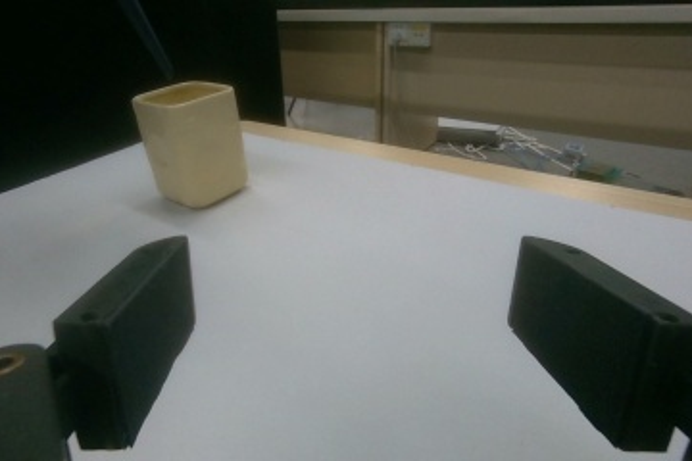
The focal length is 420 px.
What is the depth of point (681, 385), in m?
0.067
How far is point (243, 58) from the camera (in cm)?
117.6
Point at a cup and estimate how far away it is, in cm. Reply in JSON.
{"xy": [187, 116], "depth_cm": 37.5}
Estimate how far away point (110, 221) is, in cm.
41.5
